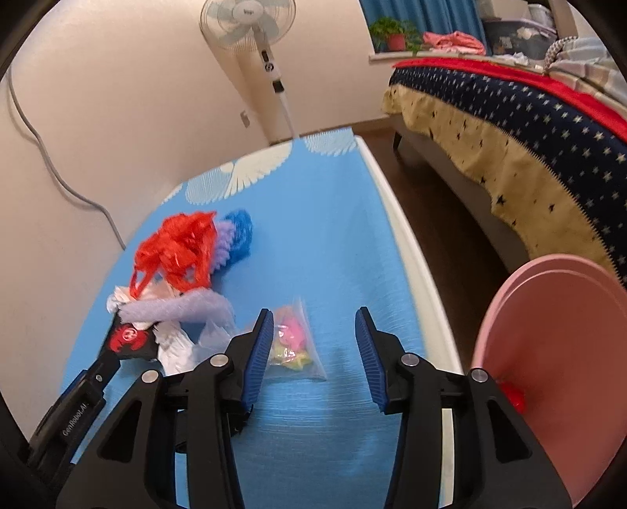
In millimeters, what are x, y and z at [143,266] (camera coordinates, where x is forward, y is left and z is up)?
(192, 164, -9)

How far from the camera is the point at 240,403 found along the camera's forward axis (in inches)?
2.45

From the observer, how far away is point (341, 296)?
0.181 metres

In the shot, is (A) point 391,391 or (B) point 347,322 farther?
(B) point 347,322

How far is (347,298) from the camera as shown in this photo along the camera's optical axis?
178 mm

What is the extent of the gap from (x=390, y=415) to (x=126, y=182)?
559 mm

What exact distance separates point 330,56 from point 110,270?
4.592ft

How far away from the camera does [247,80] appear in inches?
42.57

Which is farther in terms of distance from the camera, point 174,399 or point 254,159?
point 254,159

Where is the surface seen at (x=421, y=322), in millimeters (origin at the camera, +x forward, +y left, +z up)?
(141, -69, -42)

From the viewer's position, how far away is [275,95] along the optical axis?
116.0cm

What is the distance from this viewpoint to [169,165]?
513 millimetres

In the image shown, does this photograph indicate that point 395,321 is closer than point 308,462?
No

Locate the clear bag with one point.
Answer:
(294, 345)

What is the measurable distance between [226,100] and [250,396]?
115.4cm

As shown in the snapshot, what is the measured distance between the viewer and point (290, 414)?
0.420 feet

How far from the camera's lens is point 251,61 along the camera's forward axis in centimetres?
99.8

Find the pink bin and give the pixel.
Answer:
(556,360)

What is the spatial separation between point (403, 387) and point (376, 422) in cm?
7.1
